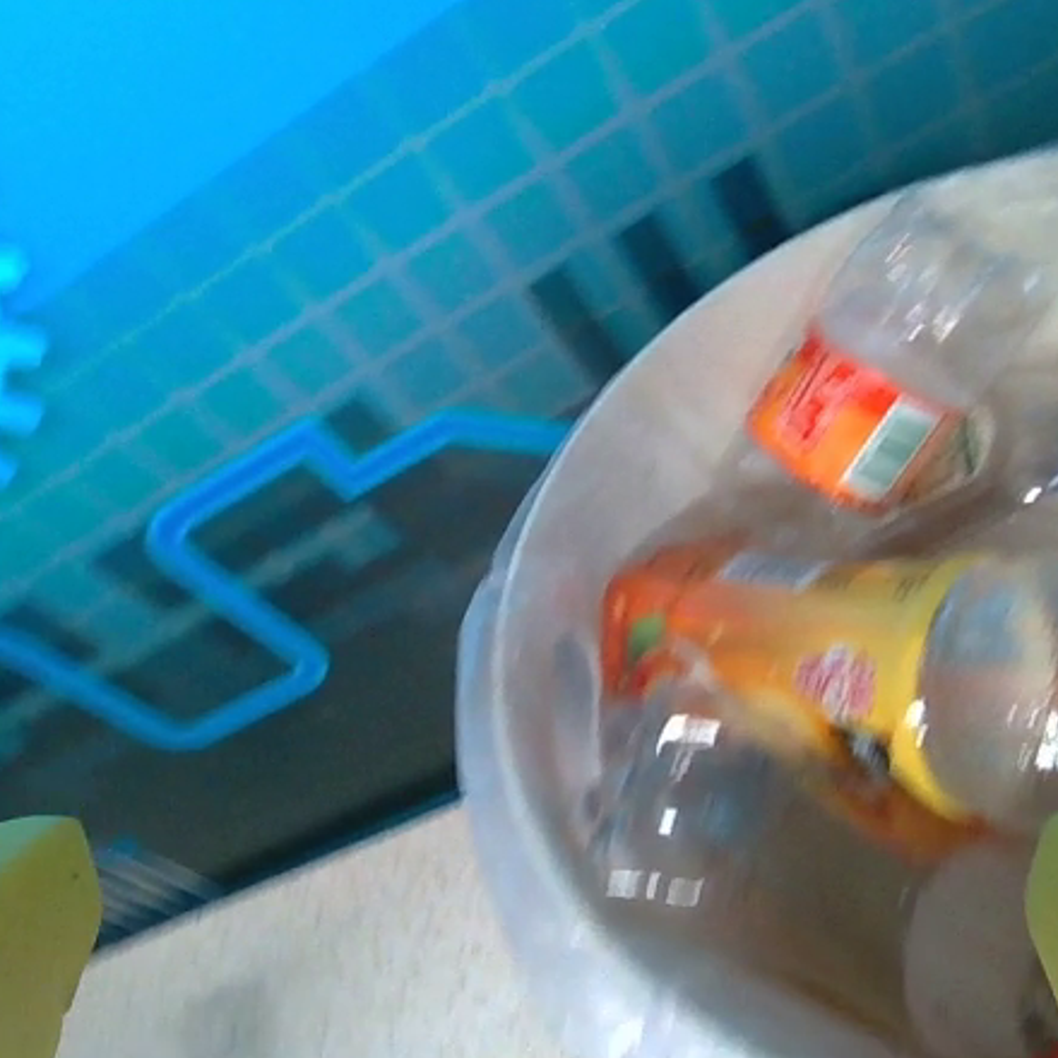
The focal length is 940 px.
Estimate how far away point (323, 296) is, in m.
0.387
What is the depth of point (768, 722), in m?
0.242
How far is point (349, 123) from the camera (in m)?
0.341
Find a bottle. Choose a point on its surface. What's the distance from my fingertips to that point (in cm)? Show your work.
Where the fingertips would meet: at (558, 861), depth ~ 9.3 cm
Bottle: at (1025, 688), depth ~ 20.5 cm
Forward = object depth - fingertip depth = 20.5 - 9.3 = 11.2 cm
Right of the fingertips ~ 10.4 cm
Down from the fingertips ~ 0.4 cm
Distance = sqrt(forward**2 + right**2 + down**2) = sqrt(11.2**2 + 10.4**2 + 0.4**2) = 15.3 cm
